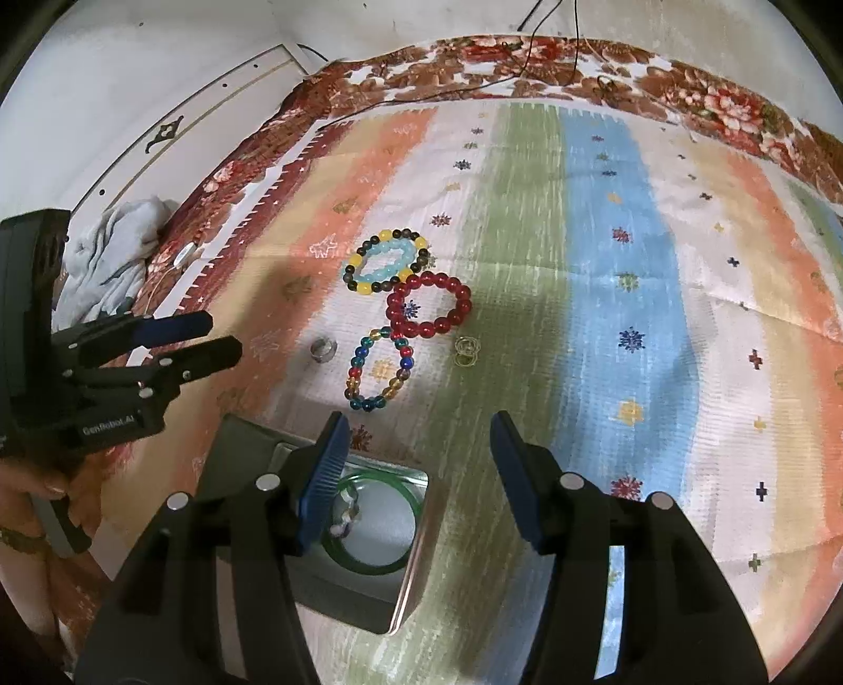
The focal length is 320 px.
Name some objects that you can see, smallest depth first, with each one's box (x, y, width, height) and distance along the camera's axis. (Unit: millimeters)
1. green bangle: [321, 469, 100, 107]; 185 mm
2. multicolored bead bracelet: [345, 326, 69, 86]; 242 mm
3. red bead bracelet: [386, 271, 86, 67]; 271 mm
4. silver ring: [310, 337, 28, 27]; 275 mm
5. multicolored bead bracelet: [342, 228, 88, 67]; 307 mm

